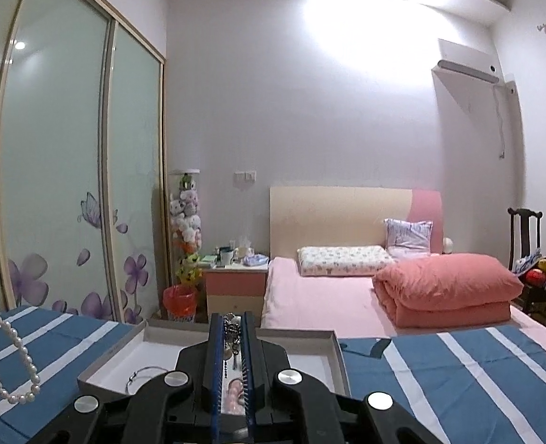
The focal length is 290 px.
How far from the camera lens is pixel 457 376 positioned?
32.2 cm

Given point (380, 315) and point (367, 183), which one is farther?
point (367, 183)

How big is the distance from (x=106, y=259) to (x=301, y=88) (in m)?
1.947

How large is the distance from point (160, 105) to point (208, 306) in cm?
171.3

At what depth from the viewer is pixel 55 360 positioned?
1.084 feet

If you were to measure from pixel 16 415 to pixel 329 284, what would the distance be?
5.418ft

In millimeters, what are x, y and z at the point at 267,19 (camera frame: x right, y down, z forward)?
(18, -1853, 2198)

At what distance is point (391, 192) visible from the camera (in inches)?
87.13

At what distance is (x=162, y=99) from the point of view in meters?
2.259

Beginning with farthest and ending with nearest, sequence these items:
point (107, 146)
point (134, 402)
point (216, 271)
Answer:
point (216, 271) → point (107, 146) → point (134, 402)

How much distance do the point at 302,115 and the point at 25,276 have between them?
7.110 ft

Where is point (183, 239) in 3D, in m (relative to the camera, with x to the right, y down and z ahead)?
(-0.676, 0.131, 2.148)

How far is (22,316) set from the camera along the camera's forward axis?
1.495 feet

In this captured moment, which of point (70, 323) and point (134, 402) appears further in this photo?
point (70, 323)

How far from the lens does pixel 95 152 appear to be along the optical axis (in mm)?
1395

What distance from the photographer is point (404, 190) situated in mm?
2211

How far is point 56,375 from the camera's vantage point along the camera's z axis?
0.294 meters

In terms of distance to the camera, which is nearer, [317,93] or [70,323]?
[70,323]

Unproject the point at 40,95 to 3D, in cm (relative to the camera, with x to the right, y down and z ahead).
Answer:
(-99.5, -60.2, 90.2)

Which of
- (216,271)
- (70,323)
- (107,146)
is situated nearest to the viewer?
(70,323)

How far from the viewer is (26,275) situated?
2.817 ft

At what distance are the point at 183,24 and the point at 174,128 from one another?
110.0 cm

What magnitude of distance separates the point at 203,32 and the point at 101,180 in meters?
1.743
